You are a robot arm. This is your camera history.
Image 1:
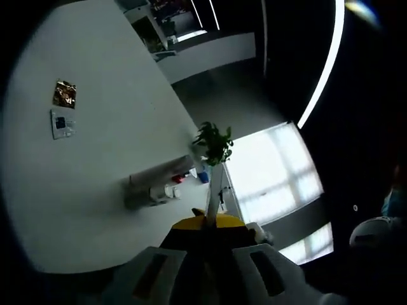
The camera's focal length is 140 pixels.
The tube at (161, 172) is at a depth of twenty-five centimetres.
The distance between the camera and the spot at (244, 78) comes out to three hundred twenty centimetres.
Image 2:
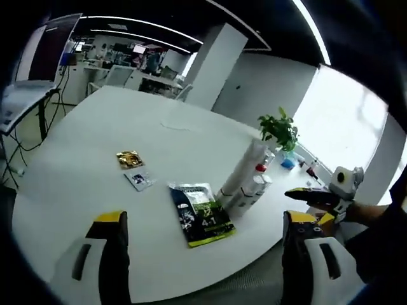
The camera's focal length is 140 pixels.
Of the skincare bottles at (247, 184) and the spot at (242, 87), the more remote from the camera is the spot at (242, 87).
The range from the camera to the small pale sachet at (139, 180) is twenty-eight centimetres.
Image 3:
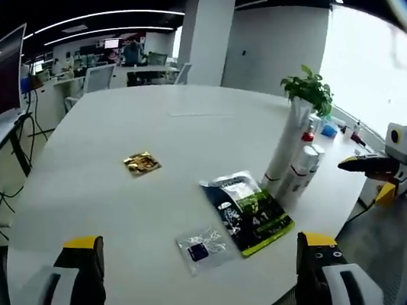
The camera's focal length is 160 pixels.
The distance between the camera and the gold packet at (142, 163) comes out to thirty-two centimetres.
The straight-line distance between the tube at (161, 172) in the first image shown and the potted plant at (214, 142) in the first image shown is eighty-seven centimetres.
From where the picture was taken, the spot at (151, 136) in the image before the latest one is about forty-six centimetres away.
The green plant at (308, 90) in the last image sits eighty-one centimetres from the camera.
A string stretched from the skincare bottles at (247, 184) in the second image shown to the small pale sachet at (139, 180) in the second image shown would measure twenty-four centimetres.
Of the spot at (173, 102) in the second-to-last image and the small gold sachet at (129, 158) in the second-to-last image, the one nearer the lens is the small gold sachet at (129, 158) in the second-to-last image.
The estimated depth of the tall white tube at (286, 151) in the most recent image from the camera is twenty-five centimetres.
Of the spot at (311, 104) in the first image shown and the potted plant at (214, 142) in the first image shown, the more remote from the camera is the spot at (311, 104) in the first image shown.
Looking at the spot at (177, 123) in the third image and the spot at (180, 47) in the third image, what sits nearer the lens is the spot at (177, 123) in the third image.
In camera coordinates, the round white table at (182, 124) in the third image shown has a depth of fifty-one centimetres.
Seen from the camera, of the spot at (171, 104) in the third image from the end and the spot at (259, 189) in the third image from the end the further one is the spot at (259, 189) in the third image from the end.
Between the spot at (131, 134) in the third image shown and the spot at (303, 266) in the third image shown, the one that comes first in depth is the spot at (303, 266) in the third image shown.
